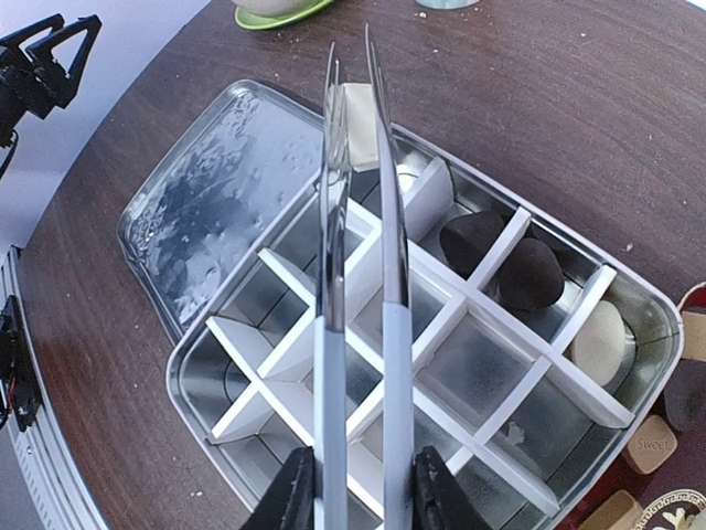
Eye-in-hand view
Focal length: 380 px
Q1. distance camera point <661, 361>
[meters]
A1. 0.114

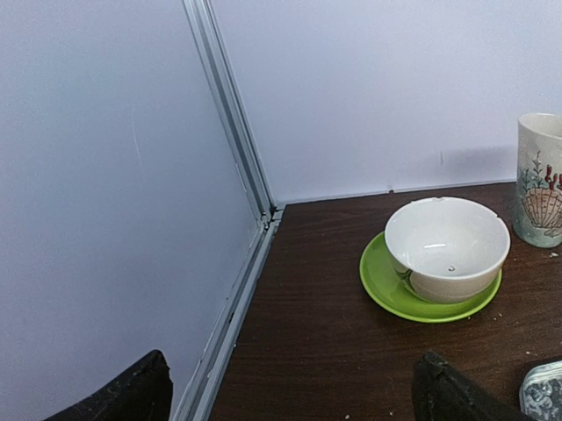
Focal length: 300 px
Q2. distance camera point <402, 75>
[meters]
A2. 0.372

